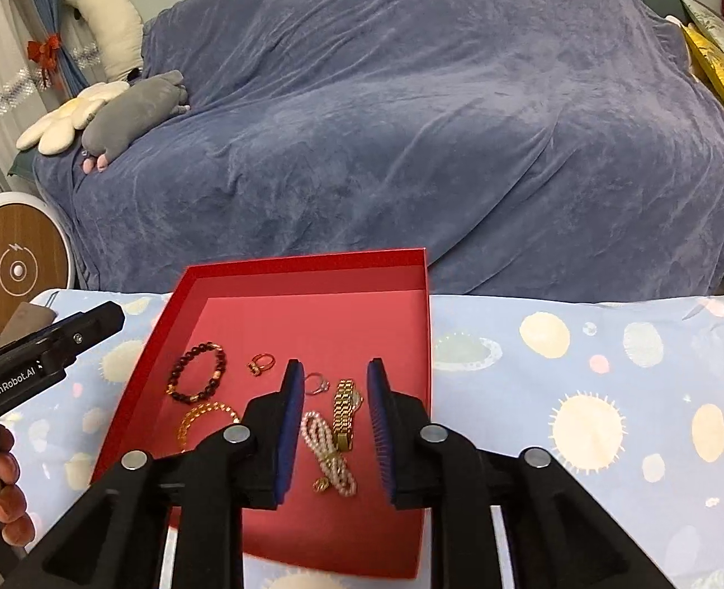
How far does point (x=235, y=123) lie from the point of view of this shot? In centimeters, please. Estimated at 78.0 cm.
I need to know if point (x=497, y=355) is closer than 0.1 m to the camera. No.
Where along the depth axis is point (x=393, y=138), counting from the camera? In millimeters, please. The depth is 612 mm.
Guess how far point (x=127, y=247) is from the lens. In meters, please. 0.885 m from the camera.
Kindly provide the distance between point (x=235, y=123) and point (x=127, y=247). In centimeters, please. Roughly 51.5 cm.
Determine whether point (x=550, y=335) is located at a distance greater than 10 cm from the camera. Yes.
